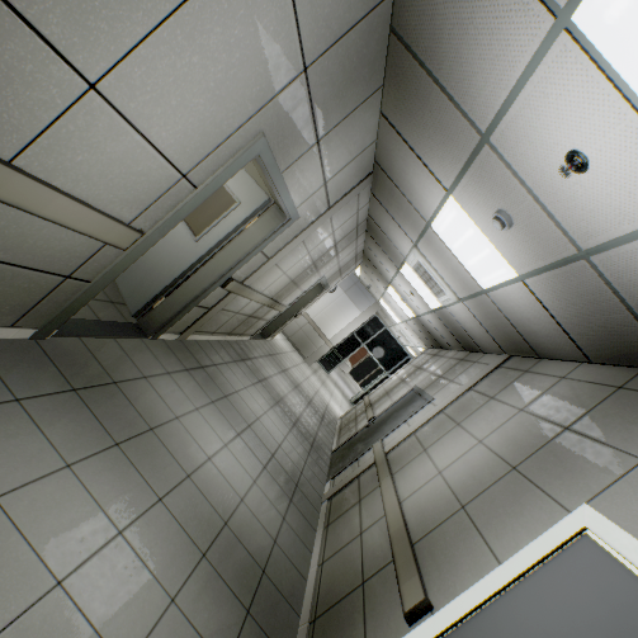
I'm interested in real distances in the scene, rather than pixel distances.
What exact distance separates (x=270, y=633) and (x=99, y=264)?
9.36 feet

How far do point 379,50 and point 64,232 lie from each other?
8.07ft

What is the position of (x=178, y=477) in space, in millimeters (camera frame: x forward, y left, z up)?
(3176, 1126, -1279)

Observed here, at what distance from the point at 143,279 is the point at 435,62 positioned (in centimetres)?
362

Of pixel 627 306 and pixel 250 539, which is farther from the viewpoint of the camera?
pixel 250 539

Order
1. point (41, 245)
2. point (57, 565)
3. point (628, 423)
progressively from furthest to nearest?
point (628, 423), point (41, 245), point (57, 565)

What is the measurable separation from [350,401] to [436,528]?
48.1ft

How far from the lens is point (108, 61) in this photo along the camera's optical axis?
1717 mm

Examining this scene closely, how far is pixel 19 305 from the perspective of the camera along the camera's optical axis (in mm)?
2570

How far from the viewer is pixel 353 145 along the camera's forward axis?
4.13m

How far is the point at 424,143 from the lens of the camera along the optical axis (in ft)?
11.6

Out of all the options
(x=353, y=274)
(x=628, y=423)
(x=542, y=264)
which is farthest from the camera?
(x=353, y=274)

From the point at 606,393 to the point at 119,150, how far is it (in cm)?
359

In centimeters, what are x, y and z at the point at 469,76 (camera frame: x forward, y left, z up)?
(250, -89, 142)

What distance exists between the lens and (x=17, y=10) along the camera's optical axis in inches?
54.1

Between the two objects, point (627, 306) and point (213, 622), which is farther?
point (627, 306)

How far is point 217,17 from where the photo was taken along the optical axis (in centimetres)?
190

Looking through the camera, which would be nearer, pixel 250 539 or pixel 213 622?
pixel 213 622

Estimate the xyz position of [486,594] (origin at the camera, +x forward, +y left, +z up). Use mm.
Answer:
(2048, -891, -1467)

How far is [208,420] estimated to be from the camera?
4388mm

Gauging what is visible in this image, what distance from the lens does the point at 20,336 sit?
282 centimetres

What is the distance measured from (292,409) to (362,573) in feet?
15.9

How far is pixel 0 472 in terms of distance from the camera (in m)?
1.99
